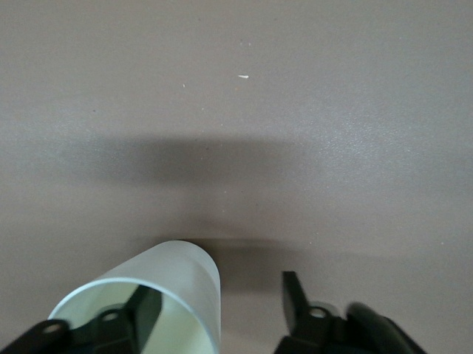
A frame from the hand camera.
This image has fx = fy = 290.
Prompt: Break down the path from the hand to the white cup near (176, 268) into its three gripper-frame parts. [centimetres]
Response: Left: 1.9 cm / up: 1.9 cm / back: 2.4 cm

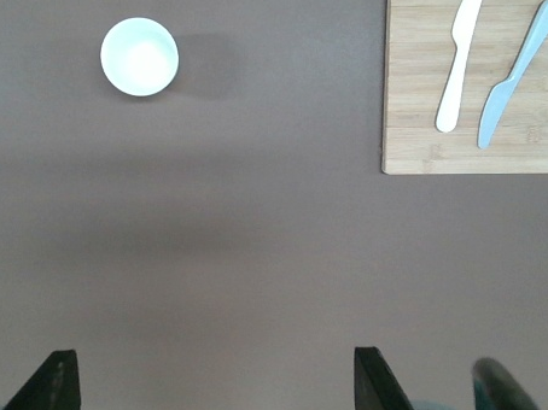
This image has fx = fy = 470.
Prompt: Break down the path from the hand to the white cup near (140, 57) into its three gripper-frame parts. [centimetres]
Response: Left: 10.0 cm / up: 15.7 cm / forward: 36.1 cm

